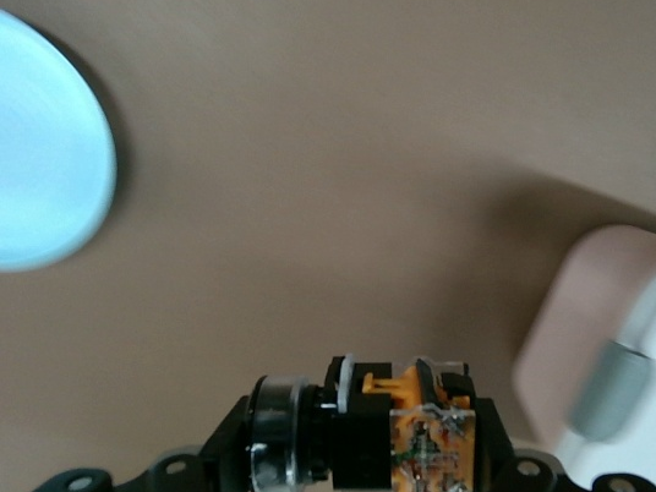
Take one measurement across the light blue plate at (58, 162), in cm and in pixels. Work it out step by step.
True size ≈ 15.3 cm
Edges: (58, 50), (58, 260)
Size in the image = 260 - 50 = 210 px
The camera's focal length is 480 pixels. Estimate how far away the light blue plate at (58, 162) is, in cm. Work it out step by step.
Depth = focal length * true size / size in the image = 480 * 15.3 / 210 = 35.0 cm
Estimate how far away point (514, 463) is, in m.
0.114
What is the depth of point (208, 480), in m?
0.112
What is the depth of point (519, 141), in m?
0.391
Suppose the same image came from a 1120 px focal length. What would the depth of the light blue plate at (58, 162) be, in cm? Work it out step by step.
Depth = focal length * true size / size in the image = 1120 * 15.3 / 210 = 81.6 cm
